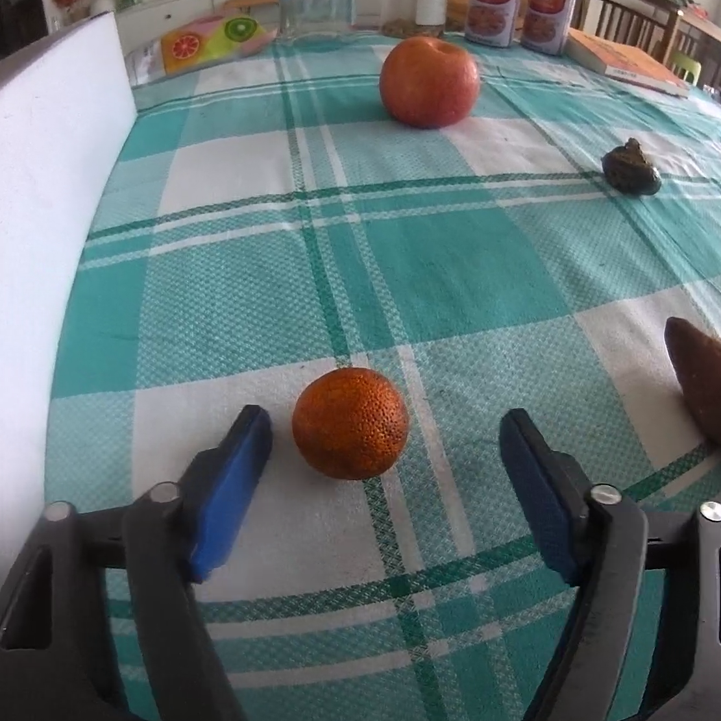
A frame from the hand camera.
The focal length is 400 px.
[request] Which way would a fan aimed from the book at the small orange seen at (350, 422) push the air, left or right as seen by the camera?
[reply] left
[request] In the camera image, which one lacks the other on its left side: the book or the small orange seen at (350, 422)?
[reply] the small orange
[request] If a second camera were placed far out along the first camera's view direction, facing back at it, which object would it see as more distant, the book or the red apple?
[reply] the red apple
